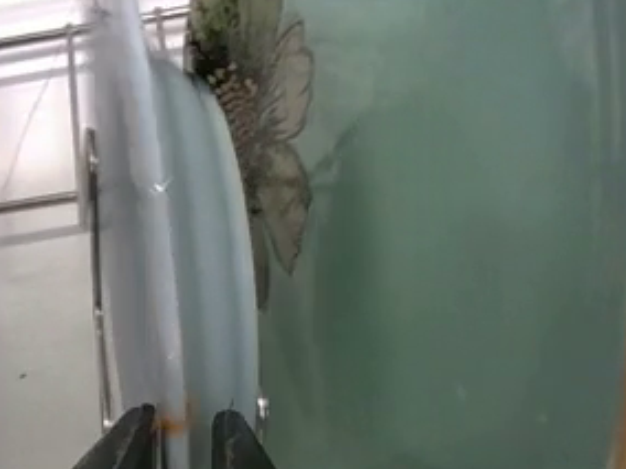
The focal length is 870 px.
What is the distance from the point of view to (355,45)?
6.70 inches

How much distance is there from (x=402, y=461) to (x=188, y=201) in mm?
57

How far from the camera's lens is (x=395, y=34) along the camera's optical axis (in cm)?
15.4

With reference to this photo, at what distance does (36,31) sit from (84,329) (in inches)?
4.59

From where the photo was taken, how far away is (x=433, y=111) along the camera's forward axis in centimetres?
14.0

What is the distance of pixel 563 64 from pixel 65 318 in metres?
0.202

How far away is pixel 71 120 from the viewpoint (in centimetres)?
30.0

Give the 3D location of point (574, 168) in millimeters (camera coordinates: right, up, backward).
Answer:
(30, 7, -104)

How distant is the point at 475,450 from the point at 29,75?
0.240 m

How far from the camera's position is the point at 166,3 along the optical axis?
31.6cm

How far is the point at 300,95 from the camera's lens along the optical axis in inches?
7.74

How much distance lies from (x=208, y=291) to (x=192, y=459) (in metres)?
0.029

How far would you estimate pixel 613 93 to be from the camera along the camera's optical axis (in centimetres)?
9.3

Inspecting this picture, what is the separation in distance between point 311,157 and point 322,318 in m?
0.035

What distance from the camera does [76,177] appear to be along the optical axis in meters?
0.291

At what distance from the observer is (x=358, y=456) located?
0.159 meters

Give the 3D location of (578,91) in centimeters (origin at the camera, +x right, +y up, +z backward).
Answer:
(2.9, 1.6, -10.3)

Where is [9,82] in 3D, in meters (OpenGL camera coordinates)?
(-0.109, 0.054, -0.307)
